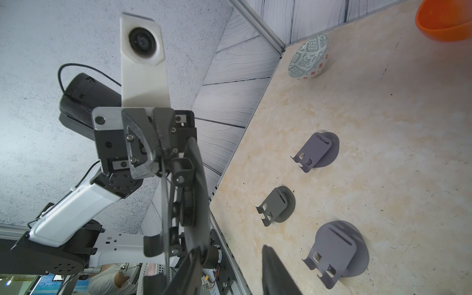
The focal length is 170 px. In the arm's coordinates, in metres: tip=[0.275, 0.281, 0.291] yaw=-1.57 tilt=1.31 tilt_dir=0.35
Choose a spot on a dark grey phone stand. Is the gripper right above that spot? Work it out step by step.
Dark grey phone stand: at (338, 255)
Going straight down, the gripper lands at: (390, 280)
Gap right in the image ≈ -0.050 m
Gap up in the image ≈ 0.033 m
Image right, in the arm's axes = (cos(yaw), sin(yaw)) = (cos(-1.57), sin(-1.57)) = (0.001, -1.000)
Image up, in the arm's axes = (-sin(yaw), cos(yaw)) = (1.000, 0.001)
Move = gap right × image right + gap up × image up = -0.050 × (0.001, -1.000) + 0.033 × (1.000, 0.001) = (0.033, 0.050) m
New position = tip + move = (0.275, 0.281) + (0.033, 0.050) = (0.308, 0.331) m
Distance to move = √(0.033² + 0.050²) = 0.060 m
Lined up (within 0.02 m)? 0.060 ≥ 0.02, so no
